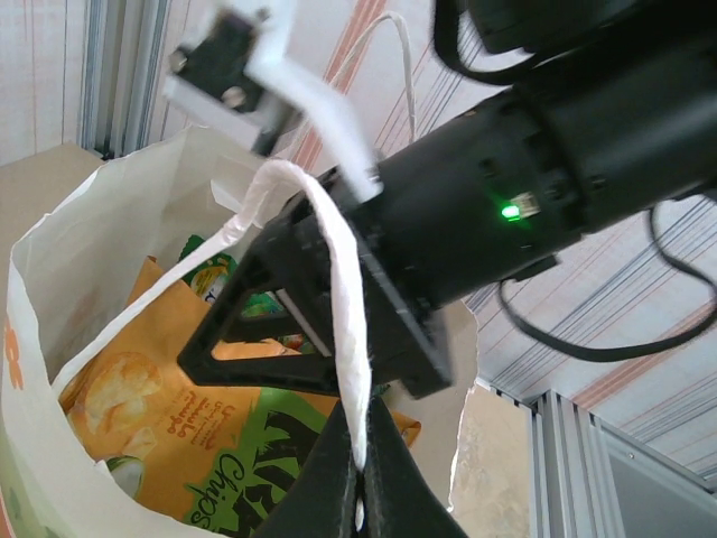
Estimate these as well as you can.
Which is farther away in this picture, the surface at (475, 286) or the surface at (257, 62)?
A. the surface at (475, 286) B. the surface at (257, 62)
A. the surface at (475, 286)
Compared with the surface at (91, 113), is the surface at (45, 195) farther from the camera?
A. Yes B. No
B. No
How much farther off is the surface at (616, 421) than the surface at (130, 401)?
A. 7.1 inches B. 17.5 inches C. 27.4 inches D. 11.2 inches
B. 17.5 inches
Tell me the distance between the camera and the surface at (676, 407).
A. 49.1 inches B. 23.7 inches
B. 23.7 inches
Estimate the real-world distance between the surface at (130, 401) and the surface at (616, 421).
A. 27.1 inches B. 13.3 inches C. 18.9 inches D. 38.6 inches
A. 27.1 inches
